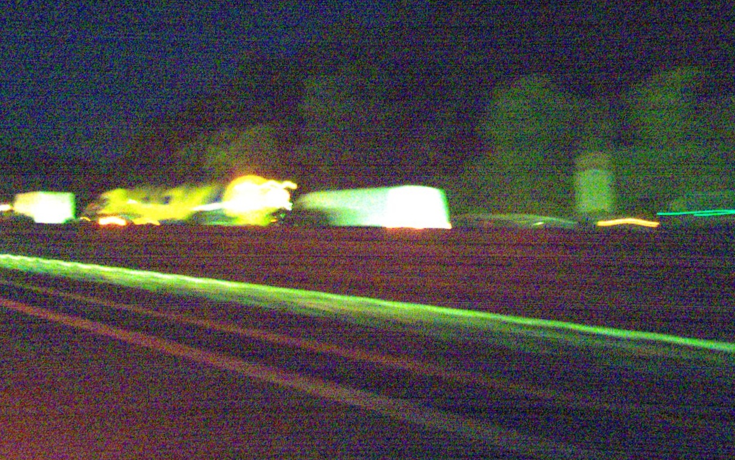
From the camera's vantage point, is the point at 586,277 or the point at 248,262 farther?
the point at 248,262

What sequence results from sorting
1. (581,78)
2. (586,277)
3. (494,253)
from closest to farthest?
(586,277) → (494,253) → (581,78)

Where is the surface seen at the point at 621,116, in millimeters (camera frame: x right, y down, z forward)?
(14102, -6122, 32076)

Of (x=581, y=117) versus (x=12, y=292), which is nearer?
(x=12, y=292)

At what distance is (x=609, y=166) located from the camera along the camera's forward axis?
29.1 metres

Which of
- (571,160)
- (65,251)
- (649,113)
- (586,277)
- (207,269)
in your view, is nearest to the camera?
(586,277)

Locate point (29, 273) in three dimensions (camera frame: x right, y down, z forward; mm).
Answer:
(-7817, 961, 13895)

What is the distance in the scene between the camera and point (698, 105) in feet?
90.4

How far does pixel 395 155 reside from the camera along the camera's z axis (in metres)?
70.8

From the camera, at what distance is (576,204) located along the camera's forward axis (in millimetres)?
30733

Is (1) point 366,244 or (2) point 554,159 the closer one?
(1) point 366,244

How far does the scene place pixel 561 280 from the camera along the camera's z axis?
4947 millimetres

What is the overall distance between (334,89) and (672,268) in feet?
225

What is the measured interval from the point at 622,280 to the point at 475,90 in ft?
211

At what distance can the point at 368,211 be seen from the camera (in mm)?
21997

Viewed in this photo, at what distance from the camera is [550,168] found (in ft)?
105

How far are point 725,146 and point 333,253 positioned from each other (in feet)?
86.4

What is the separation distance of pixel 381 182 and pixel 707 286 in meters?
69.2

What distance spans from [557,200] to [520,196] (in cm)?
206

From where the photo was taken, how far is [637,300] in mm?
4541

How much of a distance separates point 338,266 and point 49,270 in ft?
35.9

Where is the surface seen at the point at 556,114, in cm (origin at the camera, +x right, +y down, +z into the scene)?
(1012, -600, 3099)

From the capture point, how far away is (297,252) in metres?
7.24
